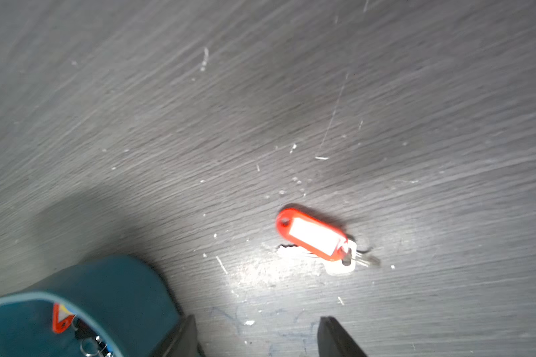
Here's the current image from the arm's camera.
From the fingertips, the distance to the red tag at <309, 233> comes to 6.8 centimetres.
